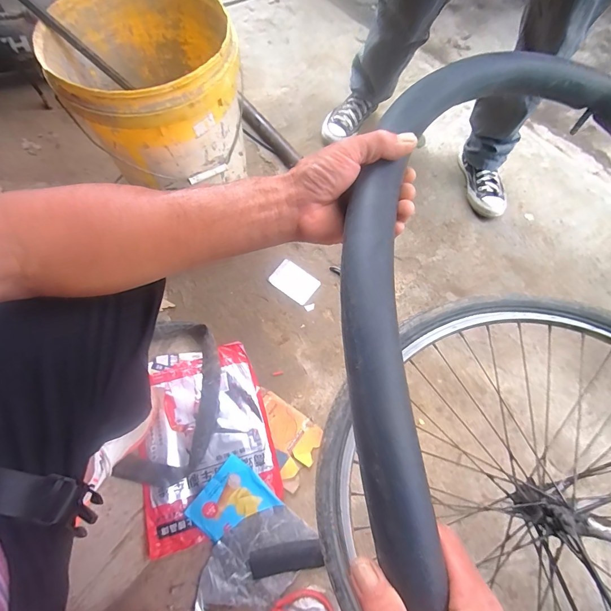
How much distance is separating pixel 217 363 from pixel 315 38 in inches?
48.75

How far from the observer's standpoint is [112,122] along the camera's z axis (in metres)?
0.56

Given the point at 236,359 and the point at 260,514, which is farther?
the point at 236,359

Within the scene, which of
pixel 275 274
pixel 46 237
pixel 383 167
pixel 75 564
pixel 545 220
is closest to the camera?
pixel 46 237

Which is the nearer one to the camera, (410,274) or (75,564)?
(75,564)

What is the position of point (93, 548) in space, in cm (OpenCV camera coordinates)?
(-33.9, 38.8, 57.1)

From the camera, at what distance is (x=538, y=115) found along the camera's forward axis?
4.466 ft

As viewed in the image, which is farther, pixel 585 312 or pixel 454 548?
pixel 585 312

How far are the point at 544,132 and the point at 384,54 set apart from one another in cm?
87.0

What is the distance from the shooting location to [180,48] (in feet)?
2.46

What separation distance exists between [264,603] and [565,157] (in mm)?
1511

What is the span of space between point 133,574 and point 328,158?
684 millimetres

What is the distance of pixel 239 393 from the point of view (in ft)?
2.34

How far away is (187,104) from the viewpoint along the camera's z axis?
0.56 metres

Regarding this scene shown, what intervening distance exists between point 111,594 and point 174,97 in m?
0.78

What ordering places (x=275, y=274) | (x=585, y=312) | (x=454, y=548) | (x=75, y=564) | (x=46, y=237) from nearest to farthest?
(x=454, y=548)
(x=46, y=237)
(x=585, y=312)
(x=75, y=564)
(x=275, y=274)

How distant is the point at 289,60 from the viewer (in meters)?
1.22

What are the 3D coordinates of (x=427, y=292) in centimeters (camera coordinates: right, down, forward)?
(28.9, -3.0, 84.5)

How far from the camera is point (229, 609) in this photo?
57.5 cm

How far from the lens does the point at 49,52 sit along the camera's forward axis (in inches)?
24.64

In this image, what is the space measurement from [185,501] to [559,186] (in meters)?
1.29

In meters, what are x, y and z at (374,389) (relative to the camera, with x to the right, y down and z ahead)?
(0.047, 0.058, 0.243)

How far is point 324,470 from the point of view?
1.577 feet
